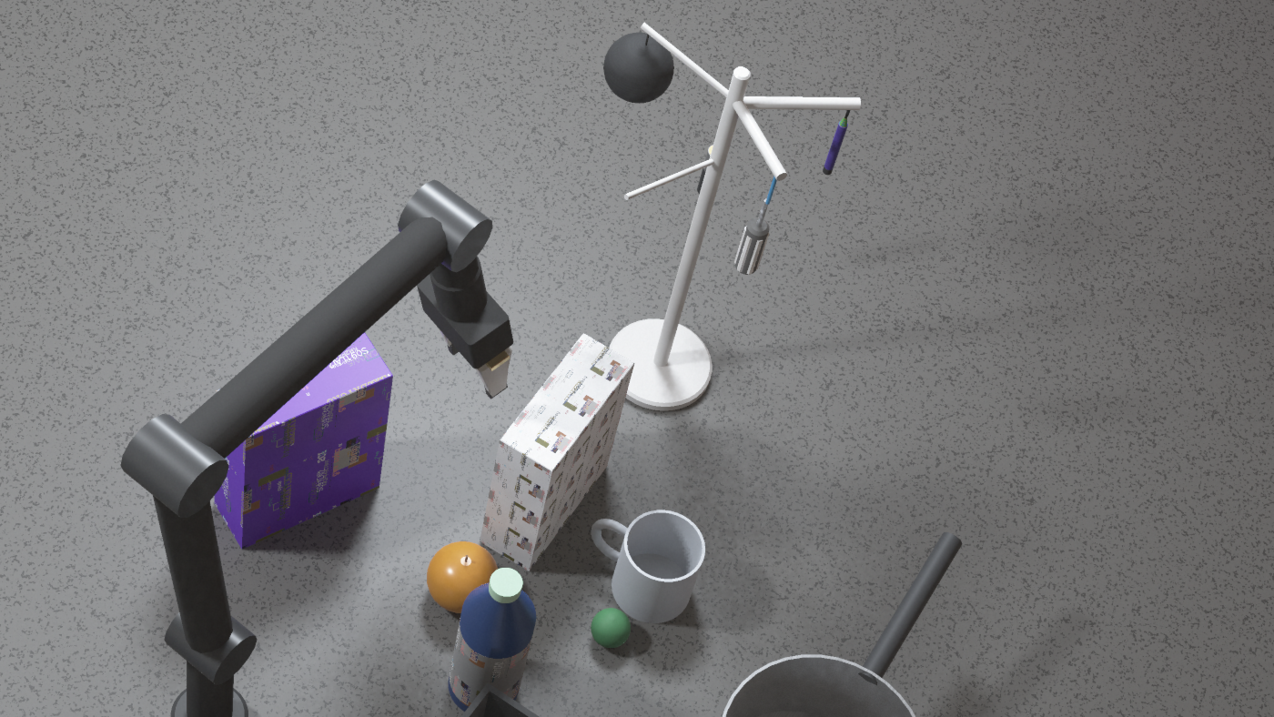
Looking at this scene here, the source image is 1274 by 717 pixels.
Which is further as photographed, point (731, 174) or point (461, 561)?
point (731, 174)

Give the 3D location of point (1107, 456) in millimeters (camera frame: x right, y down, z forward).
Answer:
(512, 107, 2655)

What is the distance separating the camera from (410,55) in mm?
2825

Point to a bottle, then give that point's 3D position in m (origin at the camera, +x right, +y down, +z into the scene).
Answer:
(492, 639), at (-0.133, 0.259, 2.244)

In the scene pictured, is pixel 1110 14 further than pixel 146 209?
Yes

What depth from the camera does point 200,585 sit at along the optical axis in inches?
79.15

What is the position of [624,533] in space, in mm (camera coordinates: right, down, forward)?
(-12, 174, 2422)

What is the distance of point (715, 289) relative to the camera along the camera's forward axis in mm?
2701

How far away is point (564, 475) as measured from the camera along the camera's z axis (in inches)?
93.30

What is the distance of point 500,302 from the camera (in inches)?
104.25

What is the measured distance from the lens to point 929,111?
2897 millimetres

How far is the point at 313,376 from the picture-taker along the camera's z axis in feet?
6.394

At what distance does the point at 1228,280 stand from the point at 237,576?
1.196 m

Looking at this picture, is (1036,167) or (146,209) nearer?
(146,209)

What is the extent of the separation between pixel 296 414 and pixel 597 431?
1.003 ft

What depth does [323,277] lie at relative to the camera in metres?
2.631

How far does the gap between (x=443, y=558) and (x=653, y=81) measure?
20.19 inches

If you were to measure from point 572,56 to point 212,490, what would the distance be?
1120mm
